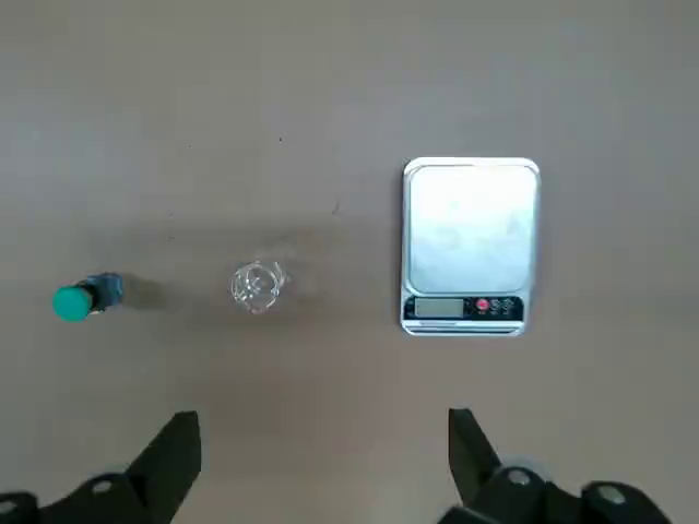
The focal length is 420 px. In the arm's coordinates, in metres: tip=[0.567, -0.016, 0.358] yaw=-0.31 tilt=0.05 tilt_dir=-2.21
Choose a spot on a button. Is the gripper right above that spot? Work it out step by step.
Button: pixel (80, 298)
Going straight down, the gripper lands at: (349, 261)
Error right in the picture ≈ -0.275 m
Error up in the picture ≈ -0.024 m
Picture right, in the arm's axes = (cos(yaw), sin(yaw)) = (cos(-0.31), sin(-0.31)) = (0.952, -0.305)
Picture up, in the arm's axes = (-sin(yaw), cos(yaw)) = (0.305, 0.952)
Move = error right * picture right + error up * picture up = -0.275 * (0.952, -0.305) + (-0.024) * (0.305, 0.952) = (-0.269, 0.061) m
Goal = tip + move = (0.567, -0.016) + (-0.269, 0.061) = (0.298, 0.045) m
Length of the move = sqrt((-0.269)^2 + 0.061^2) = 0.276 m
Lined up (within 0.02 m)? 0.276 >= 0.02, so no
